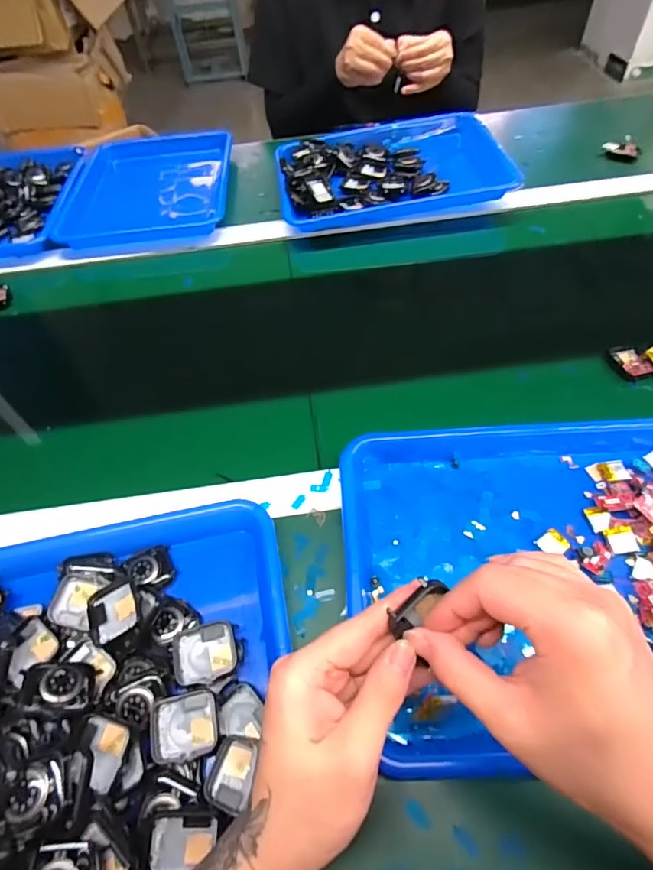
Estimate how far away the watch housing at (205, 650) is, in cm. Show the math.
Opposite edges: (172, 654), (239, 654)
True size ≈ 4.7 cm
Size in pixels = 239 - 172 = 67 px
Focal length ≈ 470 px
Distance = focal length * true size / size in pixels = 470 * 4.7 / 67 = 33.0 cm
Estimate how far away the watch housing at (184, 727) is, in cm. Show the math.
Opposite edges: (183, 693), (182, 763)
True size ≈ 4.6 cm
Size in pixels = sqrt((183 - 182)^2 + (763 - 693)^2) = 70 px
Distance = focal length * true size / size in pixels = 470 * 4.6 / 70 = 30.9 cm
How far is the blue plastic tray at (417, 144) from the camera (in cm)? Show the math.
Opposite edges: (279, 197), (513, 161)
True size ≈ 37.6 cm
Size in pixels = sqrt((513 - 279)^2 + (197 - 161)^2) = 237 px
Distance = focal length * true size / size in pixels = 470 * 37.6 / 237 = 74.6 cm
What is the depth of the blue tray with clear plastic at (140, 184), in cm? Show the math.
Opposite edges: (49, 225), (225, 204)
True size ≈ 29.4 cm
Size in pixels = sqrt((225 - 49)^2 + (225 - 204)^2) = 177 px
Distance = focal length * true size / size in pixels = 470 * 29.4 / 177 = 78.1 cm
